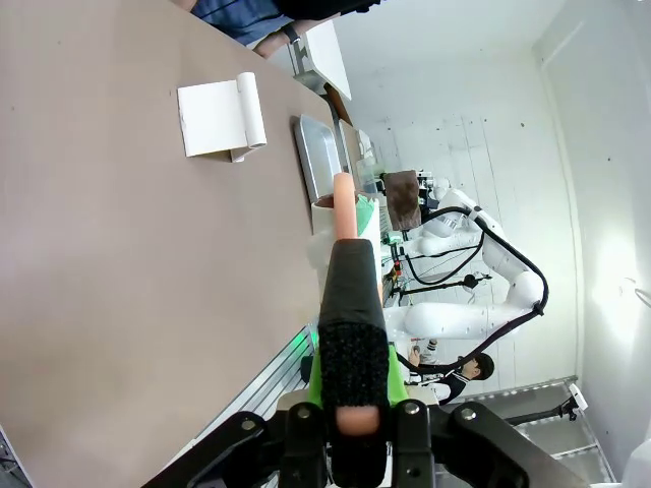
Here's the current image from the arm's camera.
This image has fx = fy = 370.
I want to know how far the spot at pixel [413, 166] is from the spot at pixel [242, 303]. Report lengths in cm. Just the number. 355.4
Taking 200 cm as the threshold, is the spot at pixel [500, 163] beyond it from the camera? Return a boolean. true
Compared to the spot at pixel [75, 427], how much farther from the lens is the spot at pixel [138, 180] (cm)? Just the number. 13.6
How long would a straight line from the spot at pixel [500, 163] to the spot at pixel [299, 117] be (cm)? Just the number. 331.5
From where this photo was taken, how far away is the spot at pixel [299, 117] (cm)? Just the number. 85.3
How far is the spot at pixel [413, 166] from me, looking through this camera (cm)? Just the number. 379.5
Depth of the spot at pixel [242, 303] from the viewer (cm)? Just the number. 54.4
